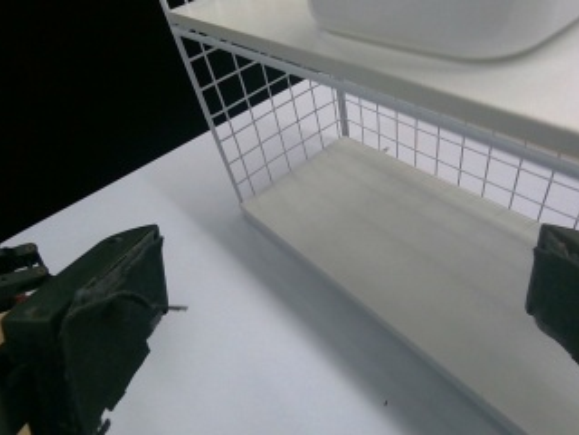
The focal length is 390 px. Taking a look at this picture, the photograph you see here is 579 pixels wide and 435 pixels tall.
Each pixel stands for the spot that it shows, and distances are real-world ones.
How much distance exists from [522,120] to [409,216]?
236 millimetres

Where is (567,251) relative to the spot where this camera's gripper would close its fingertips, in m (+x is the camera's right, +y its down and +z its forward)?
(0.043, 0.001, -0.032)

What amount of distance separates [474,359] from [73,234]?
43.1 centimetres

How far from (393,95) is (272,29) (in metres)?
0.10

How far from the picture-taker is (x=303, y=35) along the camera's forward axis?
0.647 ft

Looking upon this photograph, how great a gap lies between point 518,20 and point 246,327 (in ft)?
0.90

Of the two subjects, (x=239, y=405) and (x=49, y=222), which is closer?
(x=239, y=405)

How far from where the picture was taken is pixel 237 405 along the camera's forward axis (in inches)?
10.99

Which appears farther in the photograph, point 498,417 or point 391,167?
point 391,167

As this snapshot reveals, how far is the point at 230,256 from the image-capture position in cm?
38.2

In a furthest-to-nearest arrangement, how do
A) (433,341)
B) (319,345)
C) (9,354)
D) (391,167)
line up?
(391,167) > (319,345) > (433,341) > (9,354)

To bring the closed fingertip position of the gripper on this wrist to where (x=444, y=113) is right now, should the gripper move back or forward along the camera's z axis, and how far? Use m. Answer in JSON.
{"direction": "forward", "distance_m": 0.024}

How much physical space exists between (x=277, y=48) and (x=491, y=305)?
0.725 feet

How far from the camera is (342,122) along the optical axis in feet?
1.51

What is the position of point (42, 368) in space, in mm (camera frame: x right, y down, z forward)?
(-36, 22, 60)

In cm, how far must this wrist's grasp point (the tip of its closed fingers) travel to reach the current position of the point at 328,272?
21.5

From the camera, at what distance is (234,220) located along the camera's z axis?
0.42 m

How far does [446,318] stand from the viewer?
0.889 ft

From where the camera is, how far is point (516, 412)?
8.69 inches

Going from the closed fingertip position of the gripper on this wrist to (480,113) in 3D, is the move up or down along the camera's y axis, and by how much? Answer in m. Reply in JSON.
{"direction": "up", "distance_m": 0.040}

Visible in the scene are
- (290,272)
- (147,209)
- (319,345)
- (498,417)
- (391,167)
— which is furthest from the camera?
(147,209)

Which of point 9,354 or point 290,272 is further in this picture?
point 290,272

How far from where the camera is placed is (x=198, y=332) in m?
0.33

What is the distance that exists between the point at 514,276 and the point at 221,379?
230mm

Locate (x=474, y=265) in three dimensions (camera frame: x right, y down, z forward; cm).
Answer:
(14.3, 3.7, 29.5)

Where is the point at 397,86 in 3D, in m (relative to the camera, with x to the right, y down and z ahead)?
(0.041, -0.050, 0.148)

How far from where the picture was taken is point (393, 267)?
312 millimetres
